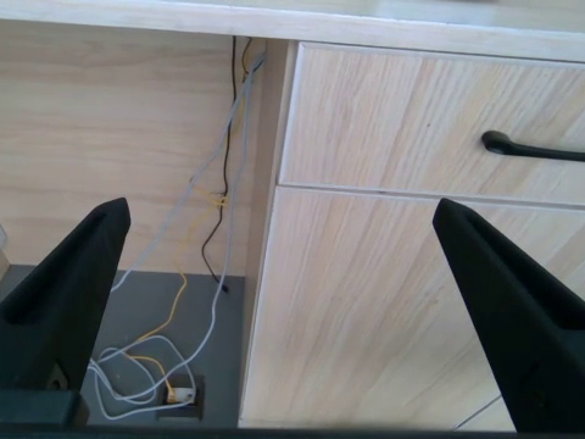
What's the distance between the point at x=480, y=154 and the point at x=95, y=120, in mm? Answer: 793 mm
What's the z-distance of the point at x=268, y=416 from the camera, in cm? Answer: 80.1 cm
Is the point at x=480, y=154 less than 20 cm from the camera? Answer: No
